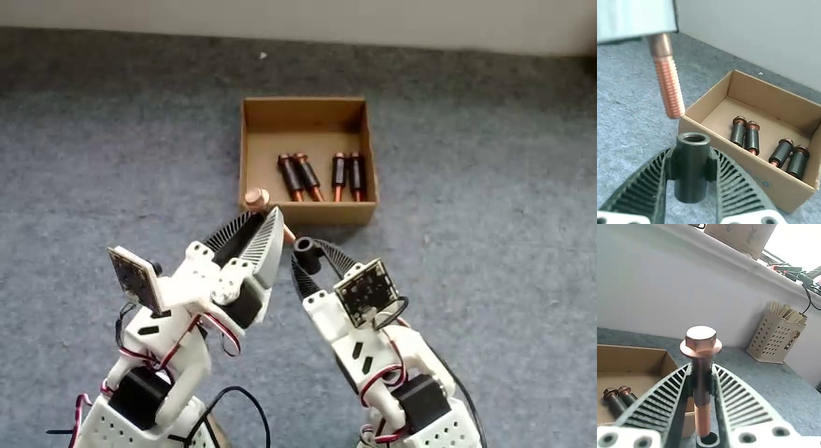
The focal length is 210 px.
Estimate the camera's range to the dark cylindrical sleeve located at (690, 170). In metres, please.
Answer: 0.110
Distance from camera: which is greater, point (691, 66) or point (721, 169)?
Answer: point (691, 66)
Let me know the depth of point (649, 66). In metres, please.
Answer: 0.406
Point (788, 31) is further than point (778, 94) by how much in metres?
Answer: 0.089
Which of point (689, 190) and point (820, 29) is at the greater distance from the camera?
Answer: point (820, 29)
Please determine how far apart the dark cylindrical sleeve located at (690, 170) and point (820, 29) are. In metres, please.
Answer: 0.385
